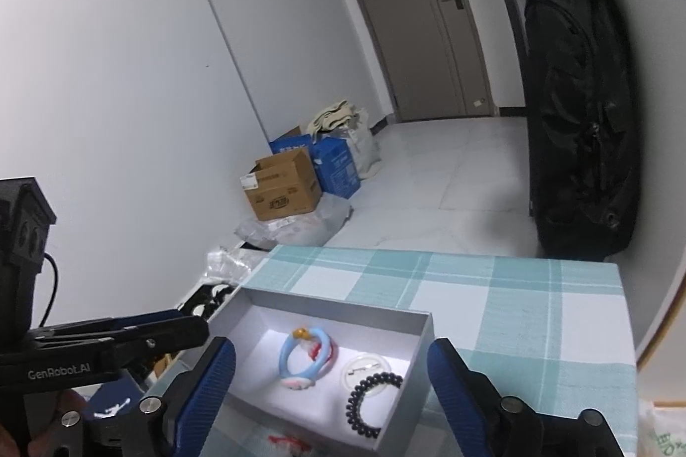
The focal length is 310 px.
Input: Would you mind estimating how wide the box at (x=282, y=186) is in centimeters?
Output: 29
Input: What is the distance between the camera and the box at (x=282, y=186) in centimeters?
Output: 116
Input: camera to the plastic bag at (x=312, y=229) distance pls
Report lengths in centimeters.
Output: 116
